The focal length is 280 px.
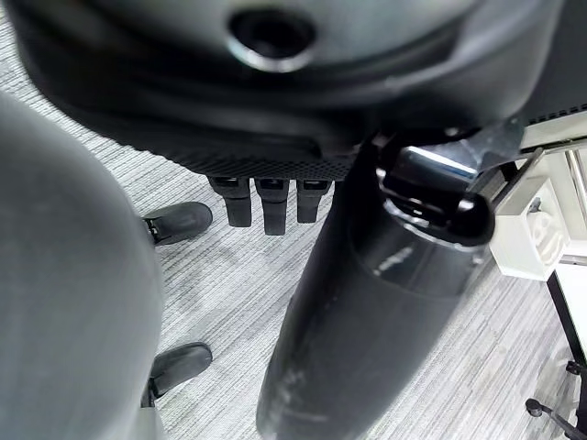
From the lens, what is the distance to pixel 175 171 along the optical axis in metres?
0.590

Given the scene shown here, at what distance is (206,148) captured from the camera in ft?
0.208

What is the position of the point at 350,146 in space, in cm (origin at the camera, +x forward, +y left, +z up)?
(6.3, -1.0, 1.9)

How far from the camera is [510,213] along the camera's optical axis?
87.4cm

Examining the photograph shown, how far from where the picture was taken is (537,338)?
3.861 ft

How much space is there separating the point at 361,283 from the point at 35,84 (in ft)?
0.258

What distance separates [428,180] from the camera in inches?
2.41

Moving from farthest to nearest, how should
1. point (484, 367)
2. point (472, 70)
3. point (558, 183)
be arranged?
1. point (484, 367)
2. point (558, 183)
3. point (472, 70)

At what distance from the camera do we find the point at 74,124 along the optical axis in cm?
52.1

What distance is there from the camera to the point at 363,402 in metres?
0.077

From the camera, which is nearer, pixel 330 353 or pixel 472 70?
pixel 472 70

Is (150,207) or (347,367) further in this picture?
(150,207)

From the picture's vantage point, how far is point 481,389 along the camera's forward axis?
102.5 centimetres

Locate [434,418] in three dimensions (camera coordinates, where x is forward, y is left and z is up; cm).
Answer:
(91.9, -41.4, -60.9)

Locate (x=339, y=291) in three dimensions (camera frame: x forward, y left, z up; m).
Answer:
(0.067, -0.008, -0.015)

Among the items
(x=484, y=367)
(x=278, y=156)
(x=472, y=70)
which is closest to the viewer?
(x=472, y=70)

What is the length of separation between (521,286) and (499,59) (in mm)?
1366

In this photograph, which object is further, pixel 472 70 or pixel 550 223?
pixel 550 223

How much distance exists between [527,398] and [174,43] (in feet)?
5.301

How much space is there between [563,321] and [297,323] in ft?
5.466

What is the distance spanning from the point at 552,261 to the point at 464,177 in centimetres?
116.7

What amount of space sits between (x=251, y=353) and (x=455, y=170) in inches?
27.18

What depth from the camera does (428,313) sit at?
63 millimetres
